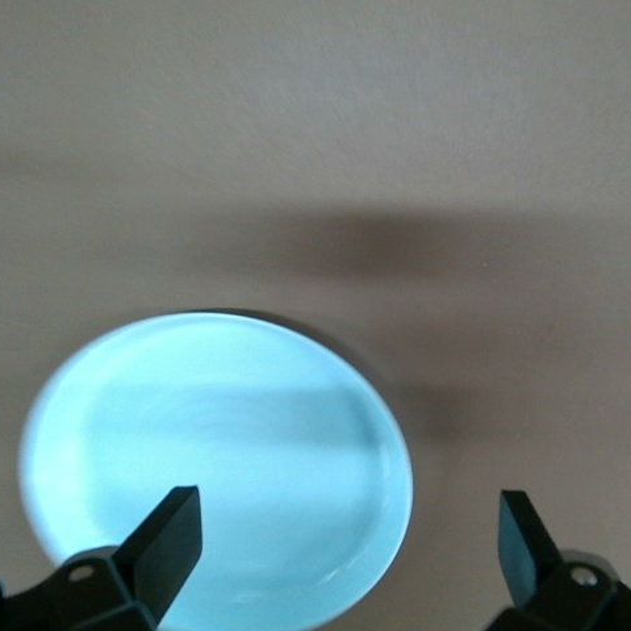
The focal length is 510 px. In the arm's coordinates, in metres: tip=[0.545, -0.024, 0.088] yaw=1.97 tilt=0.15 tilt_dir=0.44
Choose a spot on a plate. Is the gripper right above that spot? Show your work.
Plate: at (234, 406)
Spot straight below the gripper: (363, 395)
Gap right in the image ≈ -0.063 m
Gap up in the image ≈ -0.006 m
Image right, in the arm's axes = (cos(yaw), sin(yaw)) = (cos(1.97), sin(1.97)) = (-0.389, 0.921)
Image up, in the arm's axes = (-sin(yaw), cos(yaw)) = (-0.921, -0.389)
Move = gap right × image right + gap up × image up = -0.063 × (-0.389, 0.921) + (-0.006) × (-0.921, -0.389) = (0.030, -0.056) m
New position = tip + move = (0.545, -0.024) + (0.030, -0.056) = (0.575, -0.080) m
Length of the move = √(0.030² + (-0.056)²) = 0.064 m
Lined up (within 0.02 m)? 0.064 ≥ 0.02, so no
